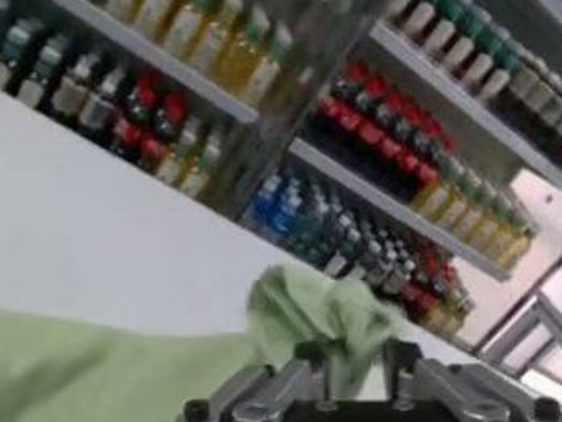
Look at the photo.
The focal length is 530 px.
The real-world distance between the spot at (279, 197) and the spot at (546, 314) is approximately 2.7 ft.
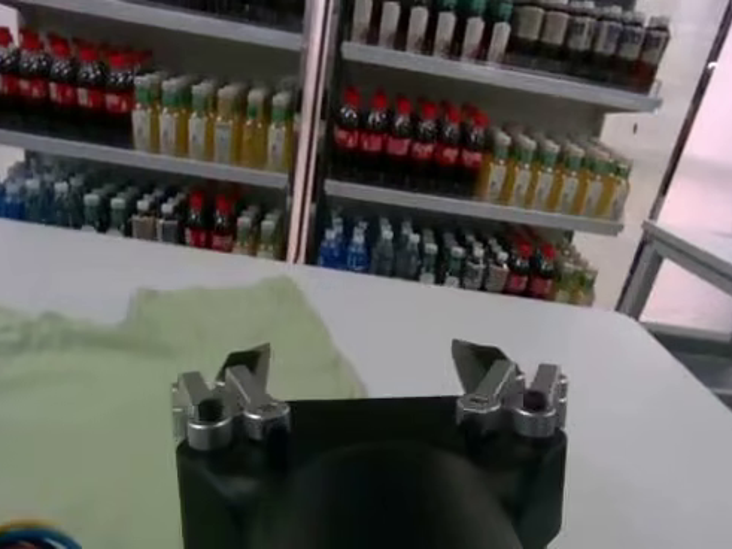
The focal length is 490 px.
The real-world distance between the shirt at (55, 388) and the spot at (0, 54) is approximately 4.2 ft.
